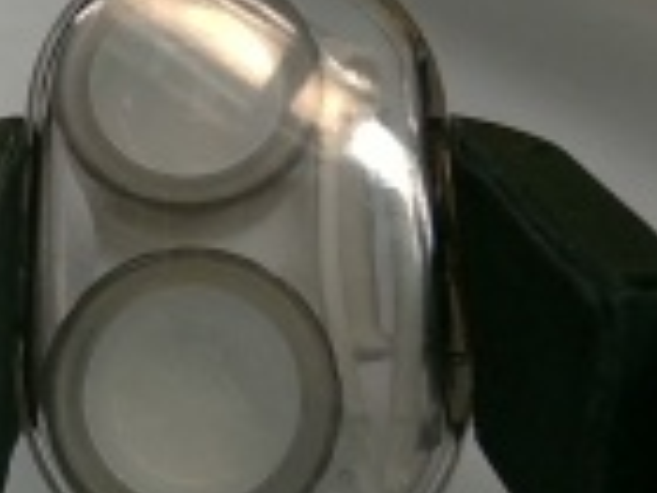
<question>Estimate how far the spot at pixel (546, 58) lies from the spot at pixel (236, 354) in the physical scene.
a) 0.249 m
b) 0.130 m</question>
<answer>b) 0.130 m</answer>
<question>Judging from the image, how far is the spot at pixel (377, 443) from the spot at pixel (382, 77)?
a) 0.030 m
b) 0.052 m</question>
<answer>a) 0.030 m</answer>
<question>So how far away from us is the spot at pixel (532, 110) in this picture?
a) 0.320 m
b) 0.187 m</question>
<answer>b) 0.187 m</answer>
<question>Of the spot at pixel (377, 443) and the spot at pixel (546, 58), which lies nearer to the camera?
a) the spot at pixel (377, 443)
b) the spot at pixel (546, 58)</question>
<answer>a) the spot at pixel (377, 443)</answer>
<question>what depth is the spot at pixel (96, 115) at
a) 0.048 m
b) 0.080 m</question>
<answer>b) 0.080 m</answer>
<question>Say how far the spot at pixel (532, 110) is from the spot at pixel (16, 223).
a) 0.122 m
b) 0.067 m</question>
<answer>a) 0.122 m</answer>
